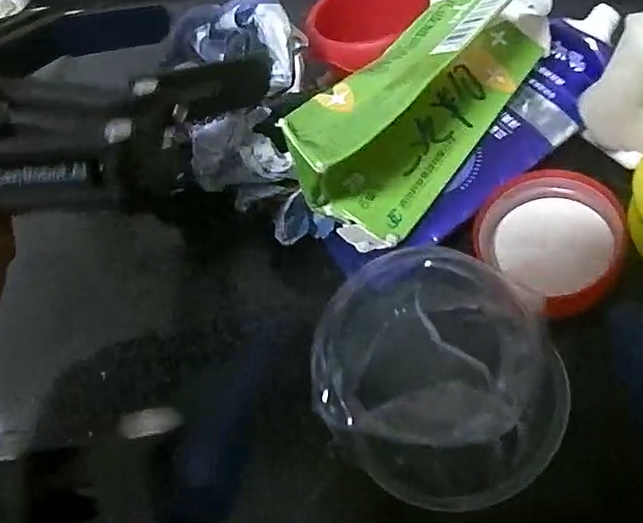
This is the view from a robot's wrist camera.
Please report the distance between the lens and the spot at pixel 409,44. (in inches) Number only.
7.0
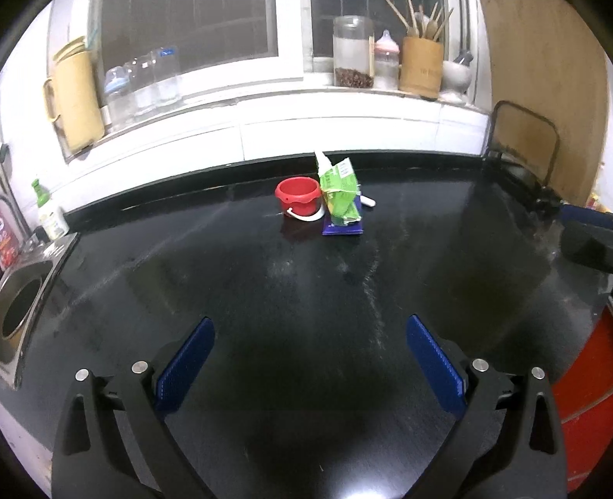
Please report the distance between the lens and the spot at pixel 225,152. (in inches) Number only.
16.7
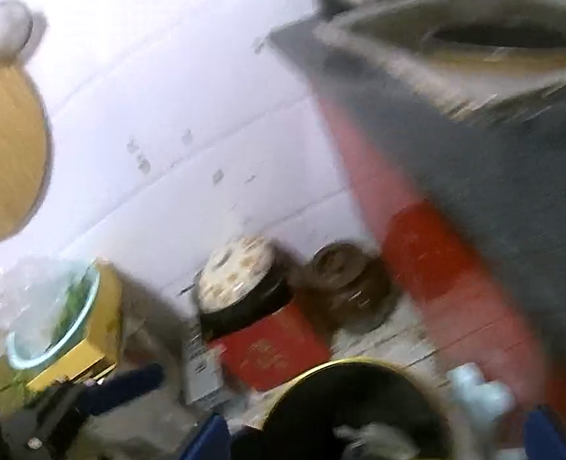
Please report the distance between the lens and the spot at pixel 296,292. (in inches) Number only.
37.3
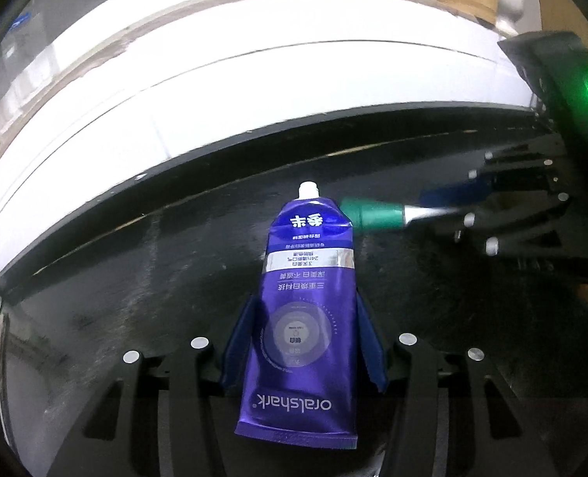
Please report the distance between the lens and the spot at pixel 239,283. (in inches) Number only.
6.0
